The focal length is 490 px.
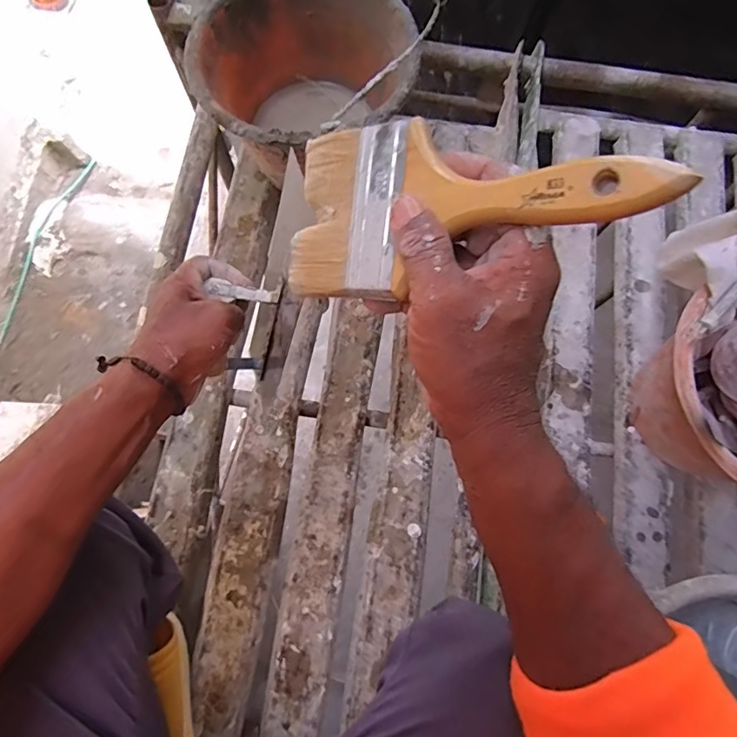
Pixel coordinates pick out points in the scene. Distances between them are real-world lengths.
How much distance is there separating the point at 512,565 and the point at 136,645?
0.307m

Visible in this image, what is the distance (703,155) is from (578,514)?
866 mm

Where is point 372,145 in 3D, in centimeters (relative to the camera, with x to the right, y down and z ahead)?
(0.2, -12.6, 27.5)

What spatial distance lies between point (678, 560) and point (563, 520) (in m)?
0.561

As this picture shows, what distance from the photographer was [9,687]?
0.311m

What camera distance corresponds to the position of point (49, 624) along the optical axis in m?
0.330

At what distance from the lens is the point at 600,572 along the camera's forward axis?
22.5 centimetres

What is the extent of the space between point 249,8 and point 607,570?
762mm

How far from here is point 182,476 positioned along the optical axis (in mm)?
664

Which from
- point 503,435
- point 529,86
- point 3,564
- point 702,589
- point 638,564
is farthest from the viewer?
point 529,86

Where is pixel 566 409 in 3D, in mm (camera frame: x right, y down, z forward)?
(288, 60, 709)

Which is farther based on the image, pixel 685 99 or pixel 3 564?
pixel 685 99

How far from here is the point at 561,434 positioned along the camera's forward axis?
2.305 feet

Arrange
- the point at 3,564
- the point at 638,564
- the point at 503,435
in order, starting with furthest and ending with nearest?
1. the point at 638,564
2. the point at 3,564
3. the point at 503,435

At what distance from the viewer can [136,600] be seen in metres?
0.380

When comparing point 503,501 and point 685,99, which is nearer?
point 503,501

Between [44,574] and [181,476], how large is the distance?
37.6 cm

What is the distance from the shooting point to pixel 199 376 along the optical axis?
35.4 cm

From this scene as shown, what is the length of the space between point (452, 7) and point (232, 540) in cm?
236.8

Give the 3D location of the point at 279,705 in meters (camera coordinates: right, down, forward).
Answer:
(-0.109, 0.412, 0.596)

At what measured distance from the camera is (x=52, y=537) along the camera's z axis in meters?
0.292

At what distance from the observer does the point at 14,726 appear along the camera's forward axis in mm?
310
